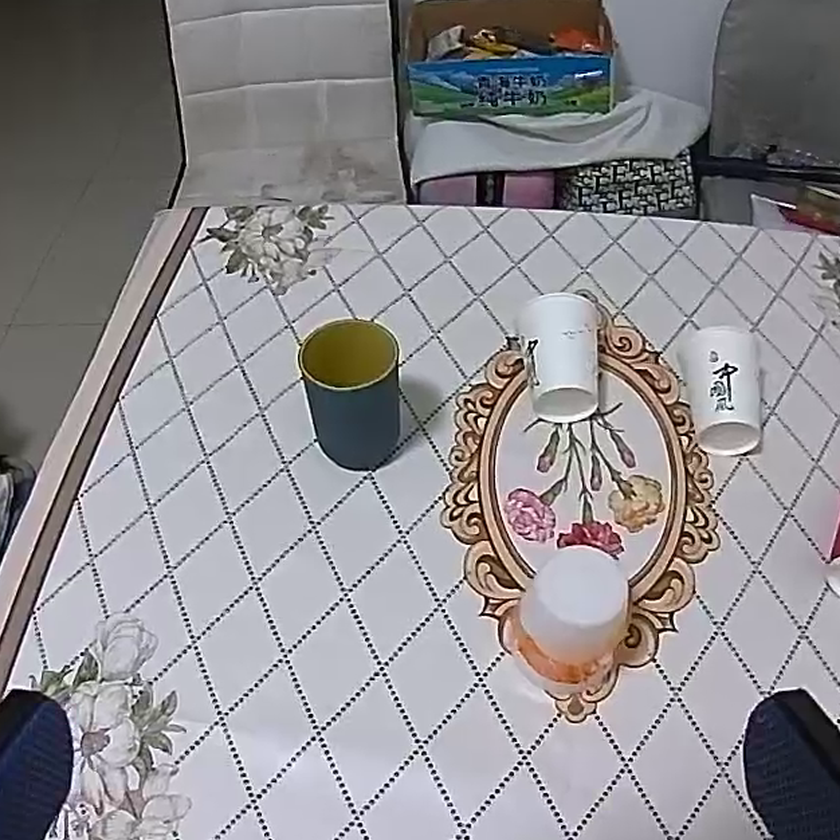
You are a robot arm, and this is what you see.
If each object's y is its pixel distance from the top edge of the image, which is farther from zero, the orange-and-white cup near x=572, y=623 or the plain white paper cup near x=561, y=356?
The orange-and-white cup.

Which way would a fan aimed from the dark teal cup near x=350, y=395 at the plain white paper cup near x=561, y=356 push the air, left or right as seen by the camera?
Right.

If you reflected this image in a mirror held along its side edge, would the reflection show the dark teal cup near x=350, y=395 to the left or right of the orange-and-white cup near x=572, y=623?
Right.

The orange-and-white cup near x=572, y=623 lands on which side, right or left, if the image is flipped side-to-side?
Left.

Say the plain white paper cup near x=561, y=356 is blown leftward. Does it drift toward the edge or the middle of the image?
The middle.

